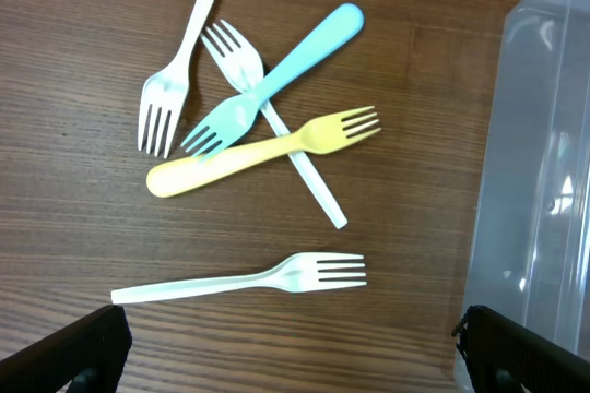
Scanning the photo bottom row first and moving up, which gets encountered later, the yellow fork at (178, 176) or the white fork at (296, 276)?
the yellow fork
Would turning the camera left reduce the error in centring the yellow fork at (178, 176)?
yes
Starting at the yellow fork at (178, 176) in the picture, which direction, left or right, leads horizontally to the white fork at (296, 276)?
right
